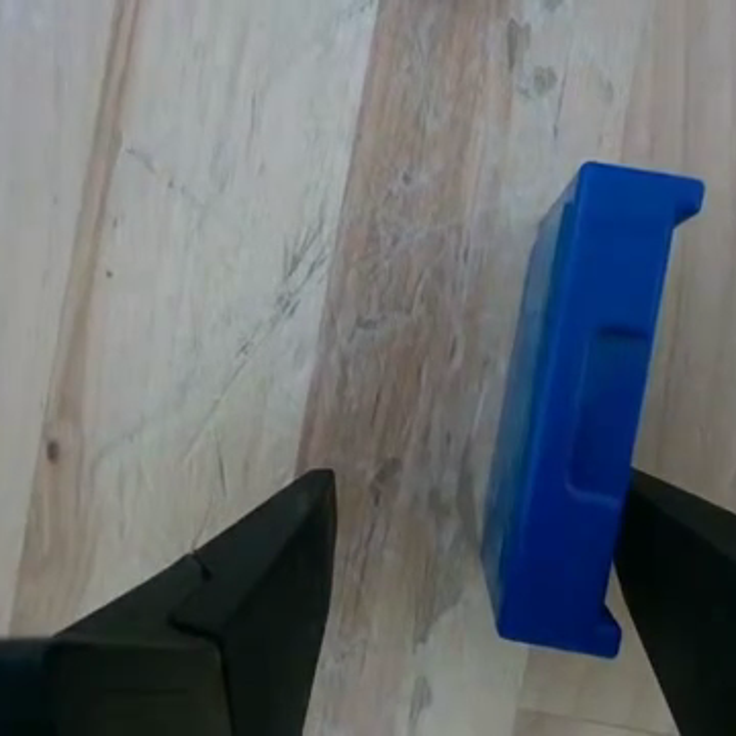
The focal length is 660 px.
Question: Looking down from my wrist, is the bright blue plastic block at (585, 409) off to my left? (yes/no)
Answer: No.

